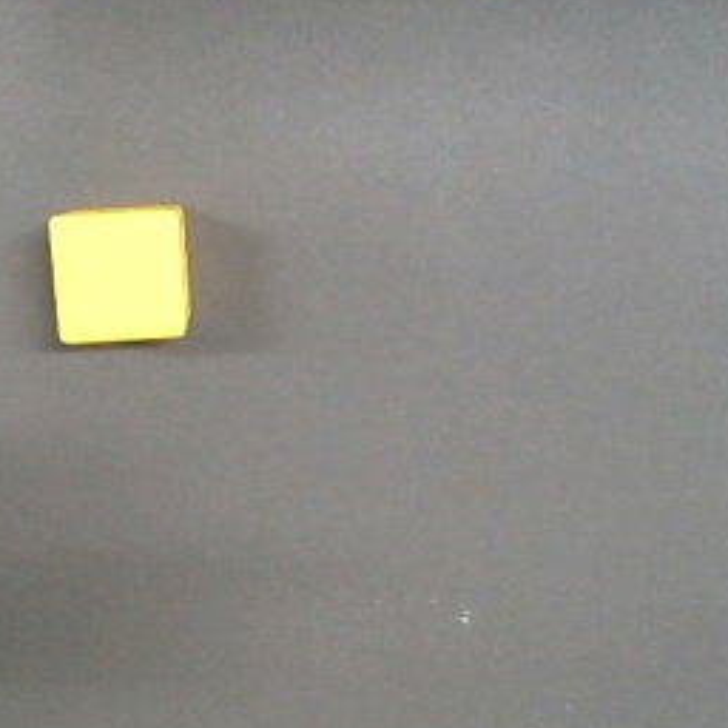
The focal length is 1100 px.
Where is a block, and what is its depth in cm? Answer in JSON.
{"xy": [118, 260], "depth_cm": 42.8}
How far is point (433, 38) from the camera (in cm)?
45.8
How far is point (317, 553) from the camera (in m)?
0.506
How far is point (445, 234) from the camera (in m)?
0.475
